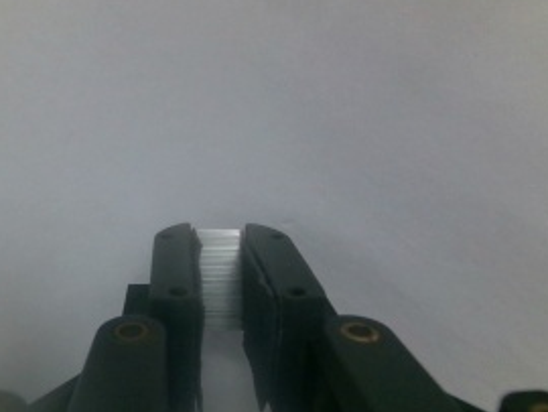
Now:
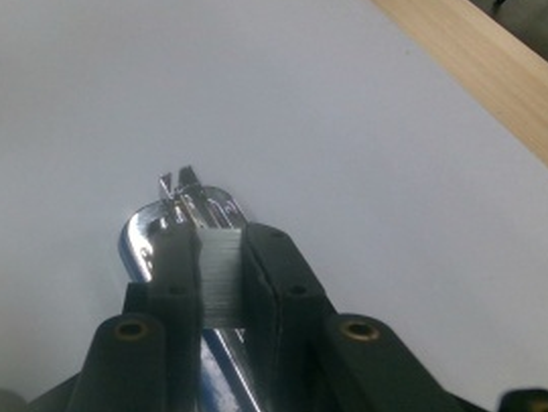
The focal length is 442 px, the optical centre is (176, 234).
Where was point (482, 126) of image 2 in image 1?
out of view
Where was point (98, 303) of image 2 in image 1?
out of view
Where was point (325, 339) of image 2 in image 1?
on the gripper
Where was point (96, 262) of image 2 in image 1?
out of view
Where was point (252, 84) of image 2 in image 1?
out of view
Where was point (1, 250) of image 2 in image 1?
out of view
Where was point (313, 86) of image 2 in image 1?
out of view
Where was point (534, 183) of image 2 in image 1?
out of view
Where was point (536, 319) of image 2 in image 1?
out of view
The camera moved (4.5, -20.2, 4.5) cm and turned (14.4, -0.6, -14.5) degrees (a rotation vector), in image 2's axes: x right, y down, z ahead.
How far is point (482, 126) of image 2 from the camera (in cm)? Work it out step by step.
Match in image 1: out of view, so can't triangulate
Depth by eye ≈ 24.7 cm
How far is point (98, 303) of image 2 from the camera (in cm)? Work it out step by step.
Match in image 1: out of view, so can't triangulate
Depth by eye ≈ 19.4 cm
